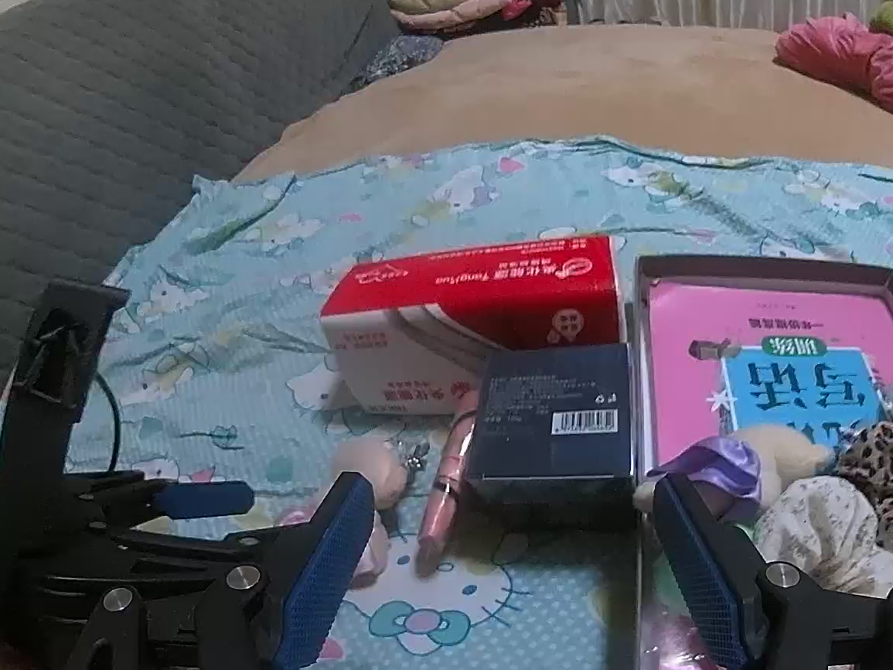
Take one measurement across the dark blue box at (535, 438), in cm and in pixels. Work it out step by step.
Physical size: about 7.2 cm
Opposite edges: (471, 440), (631, 436)
Size in pixels = sqrt((631 - 471)^2 + (440 - 436)^2) = 160 px
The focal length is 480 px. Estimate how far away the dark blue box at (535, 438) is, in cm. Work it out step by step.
Distance = focal length * physical size / size in pixels = 480 * 7.2 / 160 = 21.6 cm
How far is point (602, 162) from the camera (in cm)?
53.6
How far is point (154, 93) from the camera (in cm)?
58.4
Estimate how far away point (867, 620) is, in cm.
6.0
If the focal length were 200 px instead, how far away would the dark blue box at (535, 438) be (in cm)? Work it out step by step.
Distance = focal length * physical size / size in pixels = 200 * 7.2 / 160 = 9.0 cm
